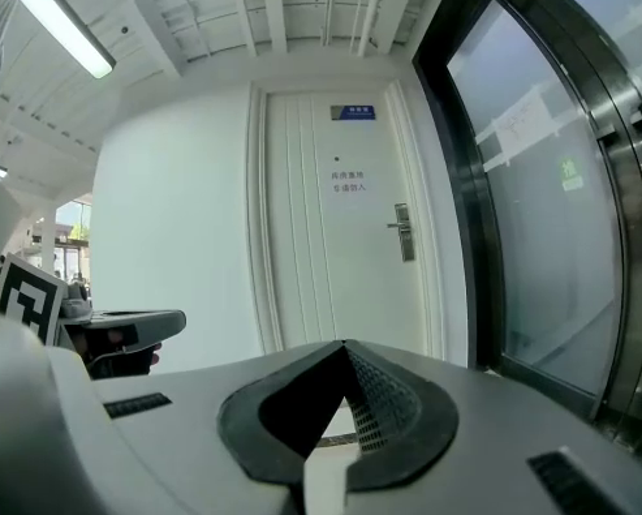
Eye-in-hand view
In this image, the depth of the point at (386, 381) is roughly 7 cm.
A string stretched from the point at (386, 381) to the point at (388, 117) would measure 144 cm.
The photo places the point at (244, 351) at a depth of 100 cm.
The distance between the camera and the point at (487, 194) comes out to 85 cm.
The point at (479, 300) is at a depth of 92 cm.
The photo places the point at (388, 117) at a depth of 107 cm.
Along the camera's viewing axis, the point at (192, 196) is 104 cm out.
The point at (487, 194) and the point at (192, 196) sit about 170 cm from each other.
